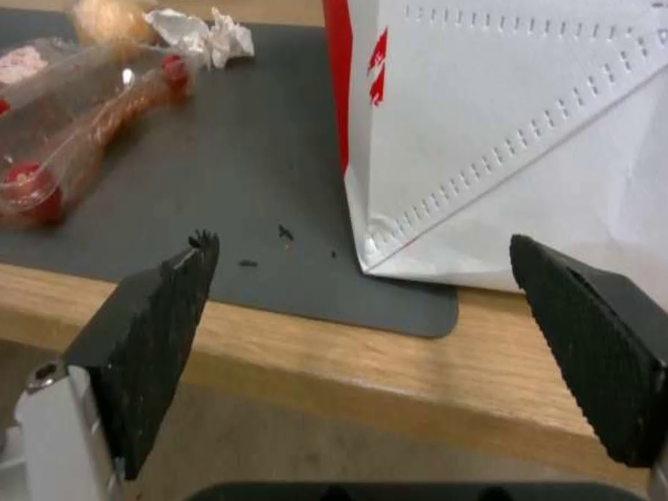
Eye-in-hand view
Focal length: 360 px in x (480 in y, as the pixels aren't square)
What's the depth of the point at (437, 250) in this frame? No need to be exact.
7 in

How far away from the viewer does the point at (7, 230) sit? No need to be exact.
8 in

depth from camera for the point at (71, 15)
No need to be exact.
15 in

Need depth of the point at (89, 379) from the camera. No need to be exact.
3 in

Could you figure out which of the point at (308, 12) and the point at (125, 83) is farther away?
The point at (308, 12)

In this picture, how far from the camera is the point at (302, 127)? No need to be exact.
12 in

